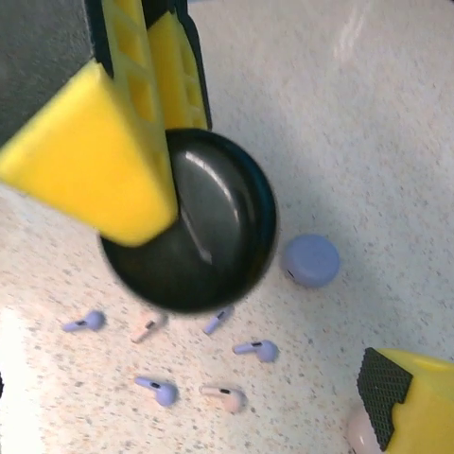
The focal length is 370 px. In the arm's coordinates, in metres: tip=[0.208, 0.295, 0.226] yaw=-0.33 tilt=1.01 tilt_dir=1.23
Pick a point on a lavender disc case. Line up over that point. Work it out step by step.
Lavender disc case: pixel (310, 260)
Where the gripper would land: (174, 426)
Offset right in the image ~ 0.119 m
Offset up in the image ~ 0.127 m
Image right, in the arm's axes = (cos(yaw), sin(yaw)) = (cos(-0.33), sin(-0.33)) = (0.946, -0.324)
Image up, in the arm's axes = (-sin(yaw), cos(yaw)) = (0.324, 0.946)
Move = offset right * image right + offset up * image up = 0.119 * (0.946, -0.324) + 0.127 * (0.324, 0.946) = (0.154, 0.082) m
Goal = tip + move = (0.208, 0.295) + (0.154, 0.082) = (0.362, 0.377) m
Length of the move = sqrt(0.154**2 + 0.082**2) = 0.174 m
Lined up before moving (within 0.02 m)? 0.174 >= 0.02, so no
